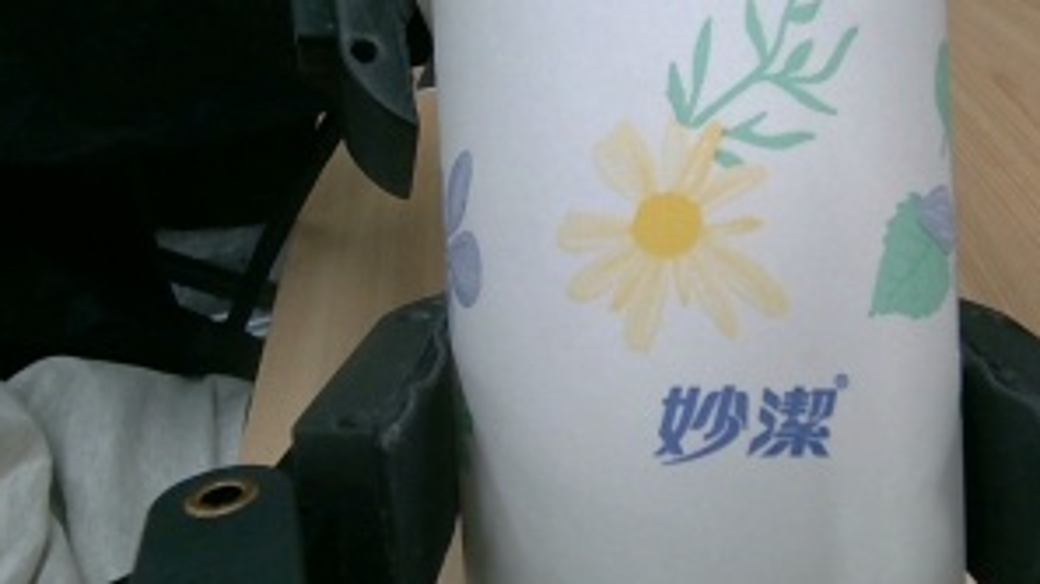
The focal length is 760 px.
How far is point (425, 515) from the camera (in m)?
0.076
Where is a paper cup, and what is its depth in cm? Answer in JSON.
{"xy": [691, 36], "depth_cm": 7.0}
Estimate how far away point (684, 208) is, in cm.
7.1
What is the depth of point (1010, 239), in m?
0.287
